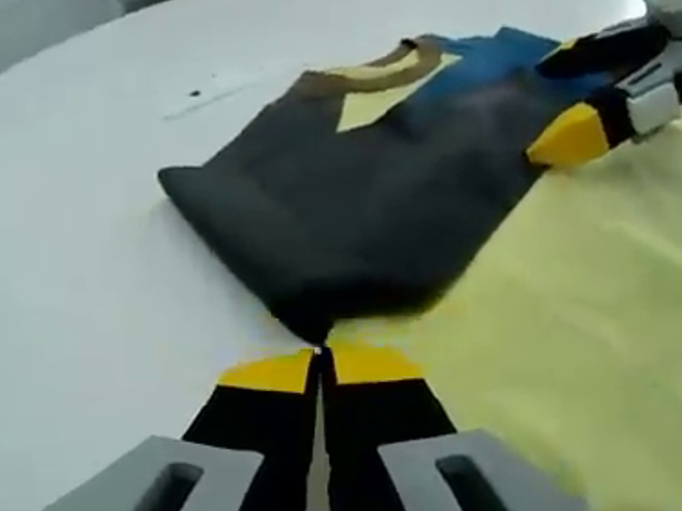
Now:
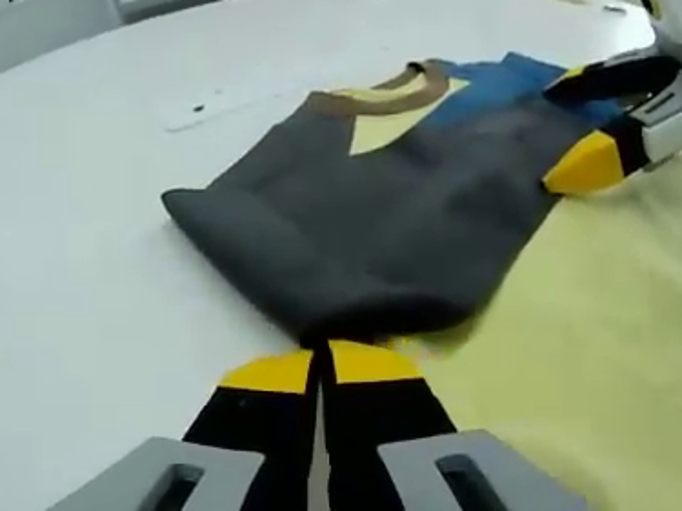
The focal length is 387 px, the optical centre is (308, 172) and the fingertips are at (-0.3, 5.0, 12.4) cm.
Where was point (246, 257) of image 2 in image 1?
[236, 235]
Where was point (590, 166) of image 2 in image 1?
[573, 138]
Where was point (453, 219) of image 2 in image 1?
[436, 193]
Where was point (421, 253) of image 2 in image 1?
[402, 228]
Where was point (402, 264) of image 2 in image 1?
[384, 239]
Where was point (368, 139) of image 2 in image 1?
[356, 115]
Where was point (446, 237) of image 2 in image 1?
[428, 211]
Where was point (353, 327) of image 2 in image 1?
[335, 305]
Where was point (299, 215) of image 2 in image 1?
[287, 193]
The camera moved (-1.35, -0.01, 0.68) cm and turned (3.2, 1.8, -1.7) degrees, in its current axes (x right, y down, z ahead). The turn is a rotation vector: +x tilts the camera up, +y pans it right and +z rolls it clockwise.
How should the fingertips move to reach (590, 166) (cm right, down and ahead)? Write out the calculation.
In image 1: (573, 138)
Lens distortion: too large to triangulate
Depth ≈ 16.7 cm
Right of the camera ≈ 15.1 cm
Down from the camera ≈ -0.3 cm
From the fingertips = (right, down, depth) − fingertips = (15.1, -0.3, 16.7) − (-0.3, 5.0, 12.4) = (15.4, -5.3, 4.3) cm
Between the fingers? no
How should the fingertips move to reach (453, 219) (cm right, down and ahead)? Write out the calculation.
In image 1: (436, 193)
Lens distortion: too large to triangulate
Depth ≈ 17.1 cm
Right of the camera ≈ 6.8 cm
Down from the camera ≈ 2.2 cm
From the fingertips = (right, down, depth) − fingertips = (6.8, 2.2, 17.1) − (-0.3, 5.0, 12.4) = (7.1, -2.8, 4.7) cm
Between the fingers? no
